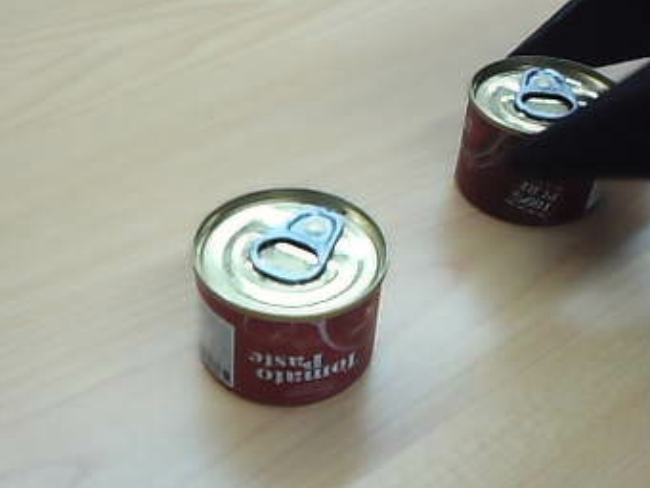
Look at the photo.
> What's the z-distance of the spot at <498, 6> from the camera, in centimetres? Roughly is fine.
Somewhere near 45 centimetres.
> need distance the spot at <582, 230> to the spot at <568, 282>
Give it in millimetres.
Estimated: 30 millimetres.
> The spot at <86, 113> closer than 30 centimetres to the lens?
No.
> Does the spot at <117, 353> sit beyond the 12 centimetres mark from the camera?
Yes.
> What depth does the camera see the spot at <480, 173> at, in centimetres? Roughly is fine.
Maybe 31 centimetres.
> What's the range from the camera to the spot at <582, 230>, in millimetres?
The camera is 313 millimetres from the spot at <582, 230>.
